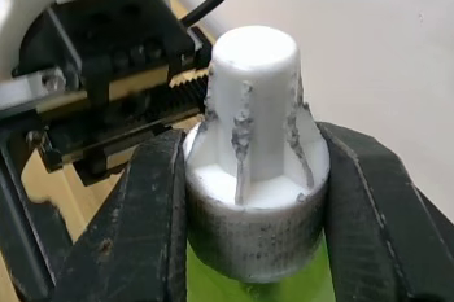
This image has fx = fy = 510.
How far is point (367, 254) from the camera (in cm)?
6.8
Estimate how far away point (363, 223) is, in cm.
7.0
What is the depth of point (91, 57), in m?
0.13
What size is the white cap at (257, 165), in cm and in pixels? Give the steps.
True size ≈ 4.4 cm
Edges: (250, 26), (263, 281)
Size in the image = √((263 - 250)² + (281 - 26)²) = 255 px
